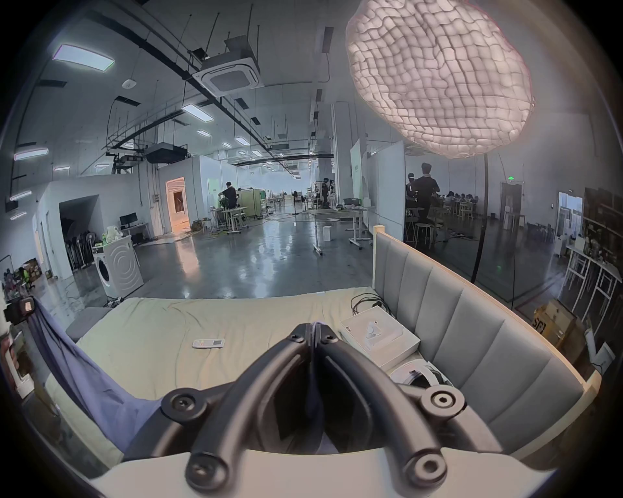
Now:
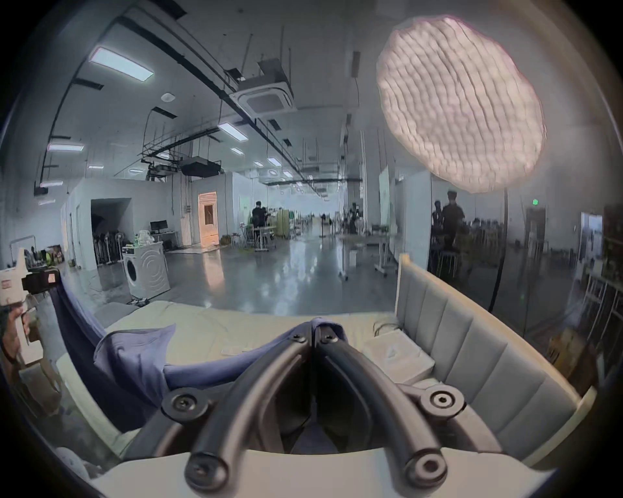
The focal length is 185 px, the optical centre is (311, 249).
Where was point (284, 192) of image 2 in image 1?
[254, 171]
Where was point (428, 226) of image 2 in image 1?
[402, 199]
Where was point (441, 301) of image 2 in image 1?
[422, 274]
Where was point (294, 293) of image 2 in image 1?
[271, 273]
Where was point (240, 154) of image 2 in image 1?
[207, 136]
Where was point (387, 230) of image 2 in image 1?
[360, 203]
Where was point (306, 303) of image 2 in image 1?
[284, 282]
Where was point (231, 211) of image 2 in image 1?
[200, 195]
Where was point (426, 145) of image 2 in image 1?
[400, 111]
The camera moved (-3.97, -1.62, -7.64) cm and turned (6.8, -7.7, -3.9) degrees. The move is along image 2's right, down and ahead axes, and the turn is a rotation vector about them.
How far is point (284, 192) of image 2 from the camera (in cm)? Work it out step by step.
Same point in image 1: (254, 171)
Lens distortion: too large to triangulate
Depth ≈ 727.2 cm
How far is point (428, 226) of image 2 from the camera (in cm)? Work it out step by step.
Same point in image 1: (402, 199)
Lens distortion: too large to triangulate
Depth ≈ 230.2 cm
